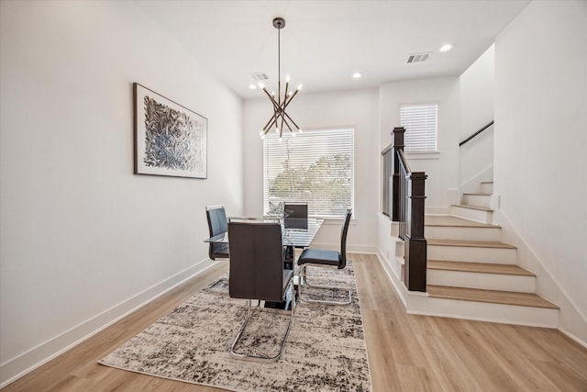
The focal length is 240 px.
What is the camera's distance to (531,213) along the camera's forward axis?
239 cm

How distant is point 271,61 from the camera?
346 cm

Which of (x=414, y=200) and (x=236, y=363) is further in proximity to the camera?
(x=414, y=200)

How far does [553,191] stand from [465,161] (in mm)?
2255

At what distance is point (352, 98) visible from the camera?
4461 millimetres

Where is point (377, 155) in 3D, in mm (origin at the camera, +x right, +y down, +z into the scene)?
(1524, -733, 4367)

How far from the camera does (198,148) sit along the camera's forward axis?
337 centimetres

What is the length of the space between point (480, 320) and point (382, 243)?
1854mm

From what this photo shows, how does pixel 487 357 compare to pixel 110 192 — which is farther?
pixel 110 192

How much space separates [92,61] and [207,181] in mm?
1949

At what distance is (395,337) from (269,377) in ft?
3.52

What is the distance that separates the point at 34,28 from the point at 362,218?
14.6 feet

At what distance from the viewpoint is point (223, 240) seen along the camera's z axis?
2.41 m

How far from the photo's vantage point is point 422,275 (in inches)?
90.5

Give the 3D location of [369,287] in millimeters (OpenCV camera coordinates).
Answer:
(923, 1119, 2934)

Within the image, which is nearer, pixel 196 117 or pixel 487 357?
pixel 487 357

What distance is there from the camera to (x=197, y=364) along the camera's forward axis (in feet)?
5.42

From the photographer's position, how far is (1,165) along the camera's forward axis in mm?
1461

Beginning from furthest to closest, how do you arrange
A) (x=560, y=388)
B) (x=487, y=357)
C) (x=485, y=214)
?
(x=485, y=214) > (x=487, y=357) > (x=560, y=388)

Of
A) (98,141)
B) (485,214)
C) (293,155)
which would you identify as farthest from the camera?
(293,155)

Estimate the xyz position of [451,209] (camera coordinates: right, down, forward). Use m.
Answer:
(2.60, 0.23, 3.96)

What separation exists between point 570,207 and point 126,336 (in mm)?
3756

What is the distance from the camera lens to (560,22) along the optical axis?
6.69ft
